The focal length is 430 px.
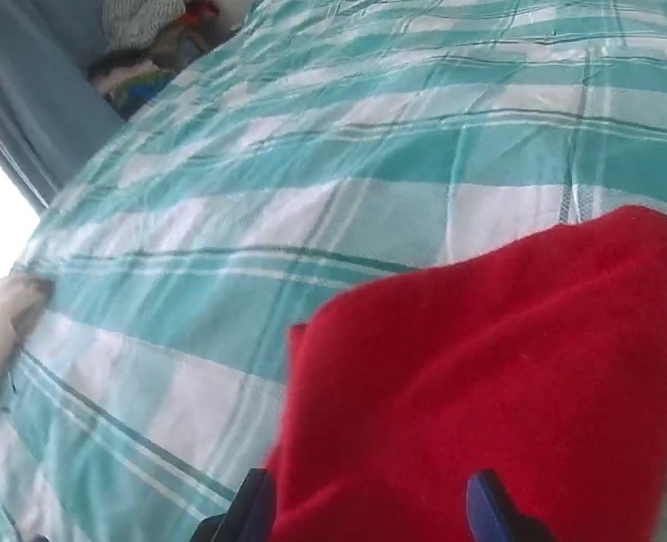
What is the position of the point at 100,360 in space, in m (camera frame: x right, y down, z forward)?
(-0.236, 0.077, 0.376)

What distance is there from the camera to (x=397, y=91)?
17.44 inches

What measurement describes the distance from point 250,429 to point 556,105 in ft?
1.107

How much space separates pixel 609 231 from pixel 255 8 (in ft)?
5.497

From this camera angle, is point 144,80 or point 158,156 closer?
point 158,156

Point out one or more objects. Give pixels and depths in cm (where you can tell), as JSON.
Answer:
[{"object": "teal-and-white checked bedspread", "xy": [430, 98], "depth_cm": 39.5}, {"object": "blue curtain", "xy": [16, 17]}, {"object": "small red fleece garment", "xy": [473, 391], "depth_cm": 16.7}]

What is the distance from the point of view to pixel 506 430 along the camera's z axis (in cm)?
14.7

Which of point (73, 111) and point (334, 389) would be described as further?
point (73, 111)

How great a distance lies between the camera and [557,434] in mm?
134

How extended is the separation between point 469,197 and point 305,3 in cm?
116.6

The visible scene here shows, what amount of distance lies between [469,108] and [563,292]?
0.759 feet

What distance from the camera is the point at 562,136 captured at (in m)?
0.271

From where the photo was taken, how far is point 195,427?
26.7 centimetres

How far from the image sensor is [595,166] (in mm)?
240

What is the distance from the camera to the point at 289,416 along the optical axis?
0.629 ft

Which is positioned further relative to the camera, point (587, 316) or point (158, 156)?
point (158, 156)

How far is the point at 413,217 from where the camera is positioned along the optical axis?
28.8 centimetres

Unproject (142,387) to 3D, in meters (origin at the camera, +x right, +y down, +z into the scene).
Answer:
(-0.160, 0.088, 0.319)
